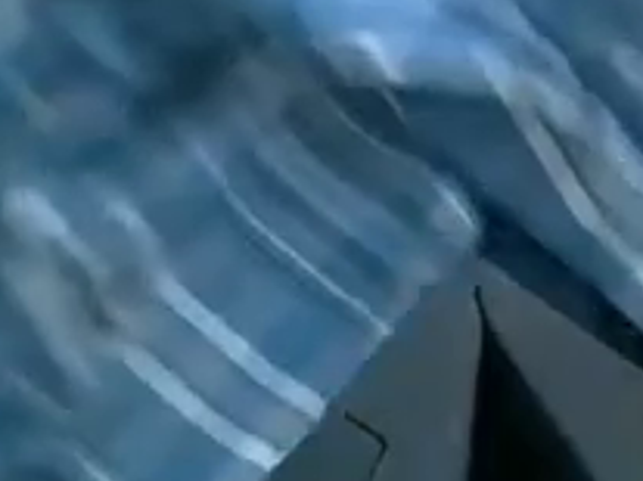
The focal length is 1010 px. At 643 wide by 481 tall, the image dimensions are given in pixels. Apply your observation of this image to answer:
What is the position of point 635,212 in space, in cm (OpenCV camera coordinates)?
(8.2, -0.7, 25.8)

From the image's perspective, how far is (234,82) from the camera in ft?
0.95

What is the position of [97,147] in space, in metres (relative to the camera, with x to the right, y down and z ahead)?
(-0.068, -0.029, 0.311)

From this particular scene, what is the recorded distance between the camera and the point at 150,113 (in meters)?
0.31

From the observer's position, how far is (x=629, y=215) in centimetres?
25.6

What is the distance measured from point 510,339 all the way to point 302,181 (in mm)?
181

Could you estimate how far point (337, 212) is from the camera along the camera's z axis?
0.853 ft

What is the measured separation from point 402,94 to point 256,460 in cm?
10.1

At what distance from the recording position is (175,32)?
318 mm

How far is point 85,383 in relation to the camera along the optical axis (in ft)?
0.89

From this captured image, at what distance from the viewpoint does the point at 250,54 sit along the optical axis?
29.1cm

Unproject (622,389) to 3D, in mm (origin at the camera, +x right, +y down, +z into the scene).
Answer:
(23, 11, 77)

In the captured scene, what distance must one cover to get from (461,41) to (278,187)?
0.06 m

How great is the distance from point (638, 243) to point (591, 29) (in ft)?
0.27

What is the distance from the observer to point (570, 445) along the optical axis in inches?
2.71

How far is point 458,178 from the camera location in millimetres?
255
